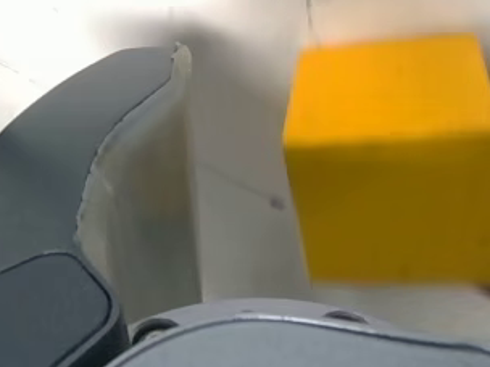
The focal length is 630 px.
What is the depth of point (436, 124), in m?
0.12
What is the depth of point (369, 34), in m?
0.15
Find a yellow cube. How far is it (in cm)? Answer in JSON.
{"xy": [394, 134], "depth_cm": 11.7}
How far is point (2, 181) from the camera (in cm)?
8.8
